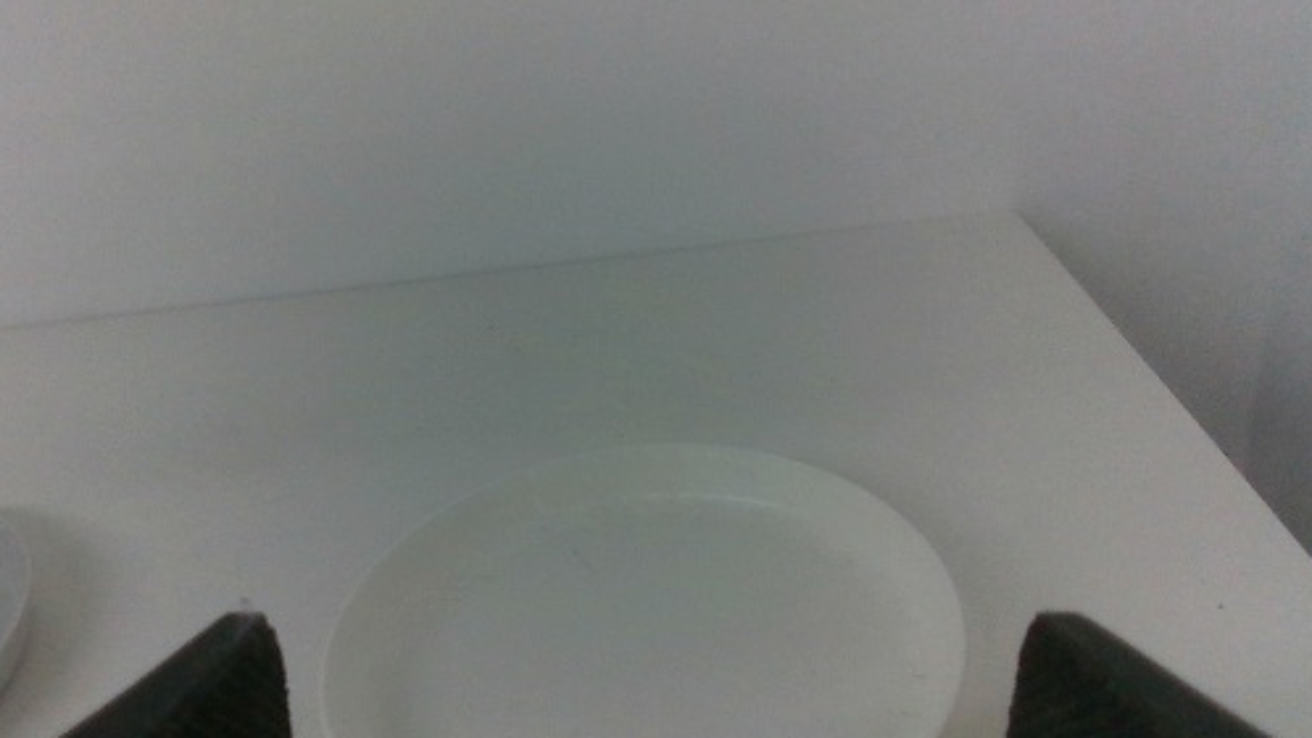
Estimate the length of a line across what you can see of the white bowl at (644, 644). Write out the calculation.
Real span: about 18.2 cm
Opposite edges: (330, 653), (965, 653)
Span in the image = 965 - 330 = 635 px
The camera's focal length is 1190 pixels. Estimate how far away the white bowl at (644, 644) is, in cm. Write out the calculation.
Distance = focal length * real span / span in the image = 1190 * 18.2 / 635 = 34.1 cm
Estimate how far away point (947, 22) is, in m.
0.582
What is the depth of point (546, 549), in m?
0.410
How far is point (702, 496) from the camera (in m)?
0.424
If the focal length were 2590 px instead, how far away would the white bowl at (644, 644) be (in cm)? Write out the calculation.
Distance = focal length * real span / span in the image = 2590 * 18.2 / 635 = 74.2 cm
